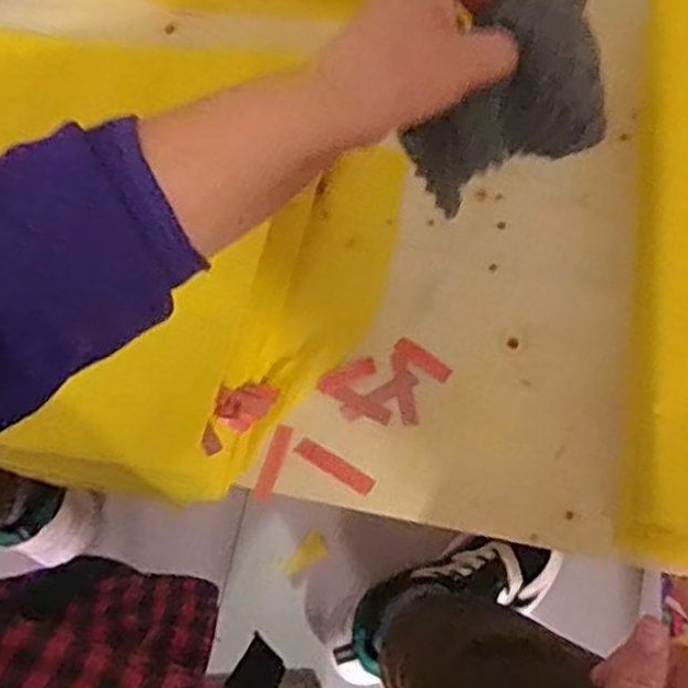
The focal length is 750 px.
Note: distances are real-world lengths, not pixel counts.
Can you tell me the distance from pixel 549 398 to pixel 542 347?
0.032 metres

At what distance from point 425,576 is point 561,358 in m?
0.369

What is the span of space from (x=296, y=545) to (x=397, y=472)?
1.478 feet

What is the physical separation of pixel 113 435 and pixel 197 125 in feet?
0.711

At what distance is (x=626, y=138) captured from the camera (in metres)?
0.493

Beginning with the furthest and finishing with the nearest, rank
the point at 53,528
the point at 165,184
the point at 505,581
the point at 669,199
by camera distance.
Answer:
the point at 53,528, the point at 505,581, the point at 669,199, the point at 165,184

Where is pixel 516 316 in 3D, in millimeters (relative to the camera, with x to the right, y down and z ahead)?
(113, -19, 480)

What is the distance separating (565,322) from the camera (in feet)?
1.545

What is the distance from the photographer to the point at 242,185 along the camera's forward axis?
1.044 ft

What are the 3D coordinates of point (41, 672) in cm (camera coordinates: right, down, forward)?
(-11.0, 11.9, 30.9)

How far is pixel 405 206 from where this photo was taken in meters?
0.503

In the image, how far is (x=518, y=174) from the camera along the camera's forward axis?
49.8 centimetres

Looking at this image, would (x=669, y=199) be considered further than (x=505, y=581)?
No

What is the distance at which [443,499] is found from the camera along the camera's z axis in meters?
0.469

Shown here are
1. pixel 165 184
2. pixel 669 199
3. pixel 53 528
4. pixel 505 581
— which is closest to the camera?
pixel 165 184

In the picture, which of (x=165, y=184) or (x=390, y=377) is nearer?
(x=165, y=184)

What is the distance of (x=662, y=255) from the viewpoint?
383mm

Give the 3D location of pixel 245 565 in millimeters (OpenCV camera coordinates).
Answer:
(-105, 244, 895)

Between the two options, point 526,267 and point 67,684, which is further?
point 526,267

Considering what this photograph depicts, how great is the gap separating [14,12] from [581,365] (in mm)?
534

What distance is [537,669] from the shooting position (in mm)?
468

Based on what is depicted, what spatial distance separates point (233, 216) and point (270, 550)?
2.089 feet

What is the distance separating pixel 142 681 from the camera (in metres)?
0.328
